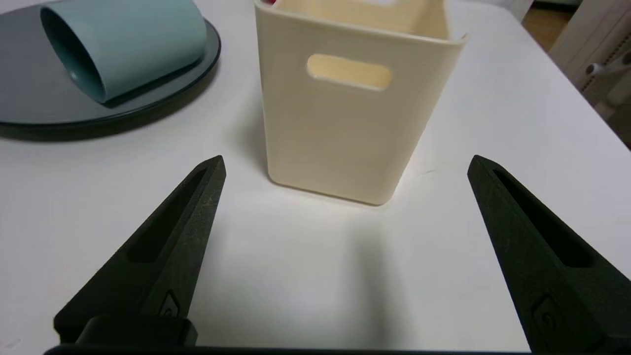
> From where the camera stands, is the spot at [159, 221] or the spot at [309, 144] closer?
The spot at [159, 221], by the look of it.
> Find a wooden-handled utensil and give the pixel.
This image doesn't seem to have a wooden-handled utensil in it.
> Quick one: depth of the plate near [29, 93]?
It's about 265 mm away.
